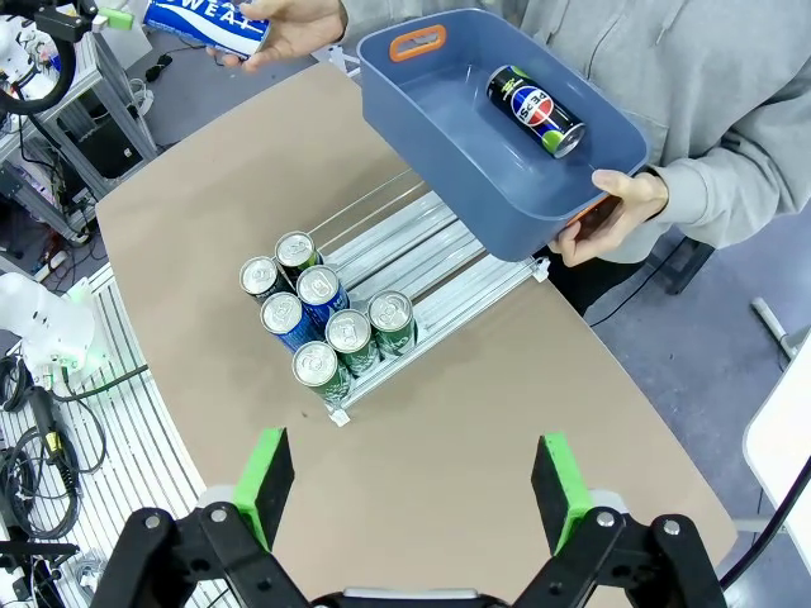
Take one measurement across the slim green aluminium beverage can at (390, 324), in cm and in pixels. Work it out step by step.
Real size ≈ 4.4 cm
Opposite edges: (375, 329), (413, 317)
Apparent size = √((413 − 375)² + (329 − 317)²) = 40 px
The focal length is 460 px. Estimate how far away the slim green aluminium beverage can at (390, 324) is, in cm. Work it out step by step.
Distance from the camera = focal length × real size ÷ apparent size = 460 × 4.4 ÷ 40 = 50.6 cm
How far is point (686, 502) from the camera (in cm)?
54.1
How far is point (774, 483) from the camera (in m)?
0.533
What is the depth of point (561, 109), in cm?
44.1
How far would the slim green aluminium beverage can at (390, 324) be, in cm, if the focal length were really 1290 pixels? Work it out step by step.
Distance from the camera = focal length × real size ÷ apparent size = 1290 × 4.4 ÷ 40 = 141.9 cm
